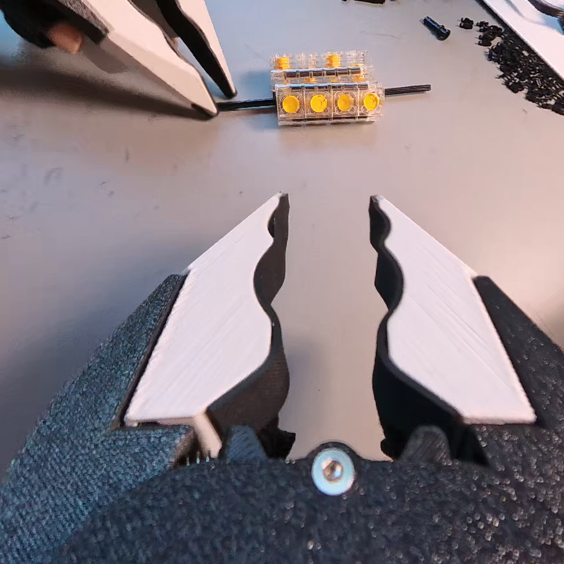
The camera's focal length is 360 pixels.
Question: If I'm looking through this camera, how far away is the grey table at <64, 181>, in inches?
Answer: 8.4 in.

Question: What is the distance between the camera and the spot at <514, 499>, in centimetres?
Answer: 4.9 cm.

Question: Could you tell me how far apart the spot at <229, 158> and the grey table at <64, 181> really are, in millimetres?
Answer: 89 mm.

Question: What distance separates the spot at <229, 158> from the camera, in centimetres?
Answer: 21.6 cm.

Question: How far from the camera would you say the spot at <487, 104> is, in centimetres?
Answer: 22.6 cm.

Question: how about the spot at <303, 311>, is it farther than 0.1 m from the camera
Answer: Yes.

